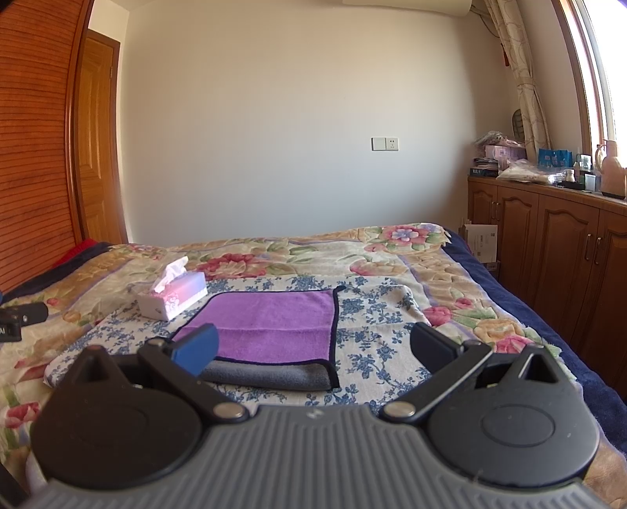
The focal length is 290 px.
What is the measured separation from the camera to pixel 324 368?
339mm

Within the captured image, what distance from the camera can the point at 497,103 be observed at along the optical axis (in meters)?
1.529

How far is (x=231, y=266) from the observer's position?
36.33 inches

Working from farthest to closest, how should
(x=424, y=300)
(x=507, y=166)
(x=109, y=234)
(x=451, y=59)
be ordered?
(x=109, y=234)
(x=451, y=59)
(x=507, y=166)
(x=424, y=300)

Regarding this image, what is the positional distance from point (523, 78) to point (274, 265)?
1.719 metres

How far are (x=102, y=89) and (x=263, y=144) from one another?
1.344m

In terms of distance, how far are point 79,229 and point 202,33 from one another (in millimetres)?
1581

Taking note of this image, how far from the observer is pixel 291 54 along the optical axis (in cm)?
153.7

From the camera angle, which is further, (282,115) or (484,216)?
(282,115)

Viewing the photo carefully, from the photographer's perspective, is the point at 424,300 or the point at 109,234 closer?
the point at 424,300

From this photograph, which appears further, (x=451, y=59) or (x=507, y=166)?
(x=451, y=59)

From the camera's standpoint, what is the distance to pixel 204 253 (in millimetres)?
1055

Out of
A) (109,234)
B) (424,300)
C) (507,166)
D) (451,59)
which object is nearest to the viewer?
(424,300)

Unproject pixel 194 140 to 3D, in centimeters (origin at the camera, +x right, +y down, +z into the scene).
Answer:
(-81.1, -78.2, 172.2)

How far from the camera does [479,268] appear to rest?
2.510ft

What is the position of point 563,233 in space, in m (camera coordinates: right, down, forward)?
(0.990, -0.096, 0.841)

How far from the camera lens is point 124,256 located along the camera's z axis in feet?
3.149

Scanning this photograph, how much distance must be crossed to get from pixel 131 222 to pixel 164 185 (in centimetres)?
44.1

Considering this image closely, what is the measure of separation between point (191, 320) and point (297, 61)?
1728 millimetres

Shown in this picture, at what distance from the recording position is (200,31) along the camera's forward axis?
146.8cm

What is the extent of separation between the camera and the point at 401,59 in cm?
151.6

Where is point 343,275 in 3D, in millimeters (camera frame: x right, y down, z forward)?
(73, 49, 781)

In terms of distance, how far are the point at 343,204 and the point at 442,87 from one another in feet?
3.476
